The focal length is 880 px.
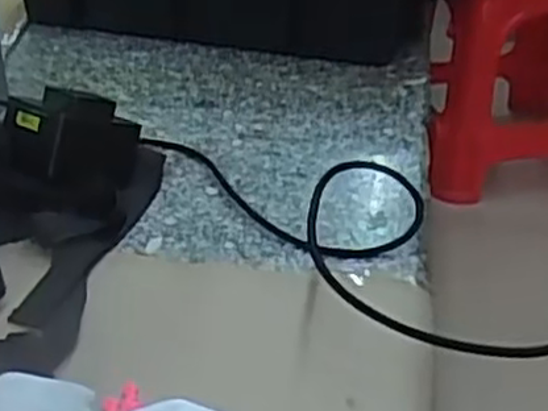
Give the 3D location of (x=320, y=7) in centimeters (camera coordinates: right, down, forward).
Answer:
(4.1, -18.2, 82.7)

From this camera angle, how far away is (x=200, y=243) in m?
0.588

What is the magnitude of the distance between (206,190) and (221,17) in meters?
0.277

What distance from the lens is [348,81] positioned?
82.8 centimetres

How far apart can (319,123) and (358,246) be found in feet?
0.582

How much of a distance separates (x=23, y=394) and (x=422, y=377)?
20.2 centimetres

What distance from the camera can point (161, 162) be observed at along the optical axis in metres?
0.665

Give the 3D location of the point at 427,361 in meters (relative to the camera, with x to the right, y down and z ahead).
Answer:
(0.075, 0.079, 0.471)

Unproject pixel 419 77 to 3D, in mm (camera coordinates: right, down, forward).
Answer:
(127, -116, 829)

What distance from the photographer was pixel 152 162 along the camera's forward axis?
25.88 inches

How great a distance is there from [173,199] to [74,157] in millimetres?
78

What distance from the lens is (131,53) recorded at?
896mm

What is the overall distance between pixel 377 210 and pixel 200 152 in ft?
0.507

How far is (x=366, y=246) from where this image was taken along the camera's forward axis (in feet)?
1.904

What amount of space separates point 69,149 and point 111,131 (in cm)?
3.7

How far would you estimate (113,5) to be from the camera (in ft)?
3.080

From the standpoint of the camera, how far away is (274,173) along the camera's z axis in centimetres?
66.6

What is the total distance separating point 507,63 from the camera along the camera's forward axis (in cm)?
232.1
